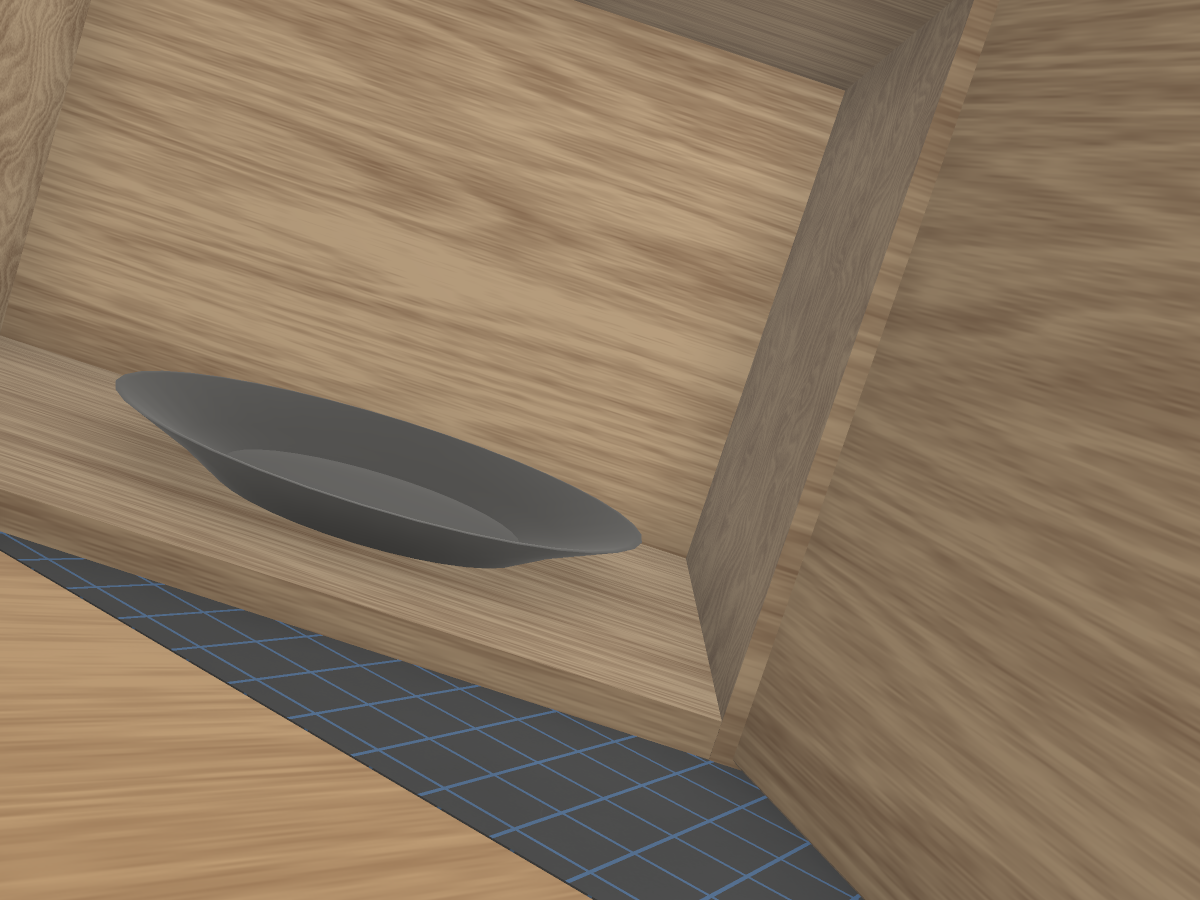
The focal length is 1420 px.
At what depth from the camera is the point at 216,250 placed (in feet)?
2.254

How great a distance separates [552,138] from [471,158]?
4.0cm

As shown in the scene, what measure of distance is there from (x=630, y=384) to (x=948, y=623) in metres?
0.346

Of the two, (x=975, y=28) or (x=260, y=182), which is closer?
(x=975, y=28)

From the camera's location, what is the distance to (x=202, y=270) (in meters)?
0.688

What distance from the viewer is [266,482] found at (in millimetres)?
484

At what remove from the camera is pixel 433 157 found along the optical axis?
0.680m

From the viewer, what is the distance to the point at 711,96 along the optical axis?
2.212 feet

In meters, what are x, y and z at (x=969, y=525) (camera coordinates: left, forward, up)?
(-0.095, 0.365, -0.019)

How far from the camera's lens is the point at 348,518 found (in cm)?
49.1

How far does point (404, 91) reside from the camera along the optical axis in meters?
0.676

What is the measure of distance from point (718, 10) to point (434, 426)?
0.240m

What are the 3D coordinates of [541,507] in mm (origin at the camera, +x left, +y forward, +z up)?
(26, 633, -26)

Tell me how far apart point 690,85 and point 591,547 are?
0.796 feet

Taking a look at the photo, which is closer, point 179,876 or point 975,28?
point 179,876

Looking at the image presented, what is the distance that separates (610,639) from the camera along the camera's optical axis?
49.9 centimetres

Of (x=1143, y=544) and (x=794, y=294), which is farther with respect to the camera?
(x=794, y=294)

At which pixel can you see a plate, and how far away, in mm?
(375, 475), 631 mm
